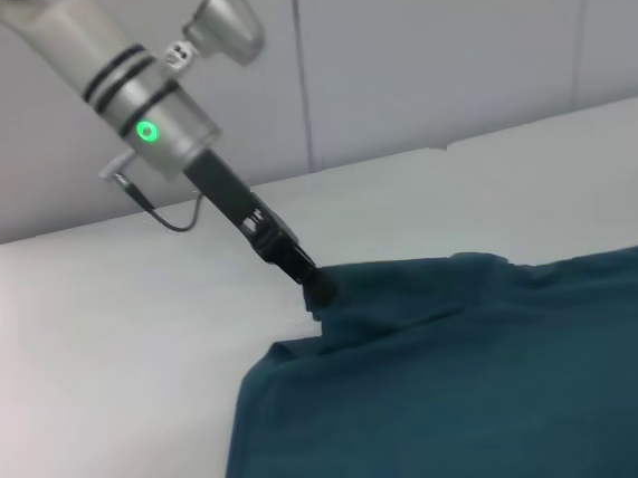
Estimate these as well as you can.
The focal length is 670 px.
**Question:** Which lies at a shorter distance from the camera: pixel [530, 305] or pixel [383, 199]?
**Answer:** pixel [530, 305]

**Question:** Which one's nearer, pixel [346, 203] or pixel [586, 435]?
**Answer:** pixel [586, 435]

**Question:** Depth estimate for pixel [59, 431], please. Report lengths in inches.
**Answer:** 19.1

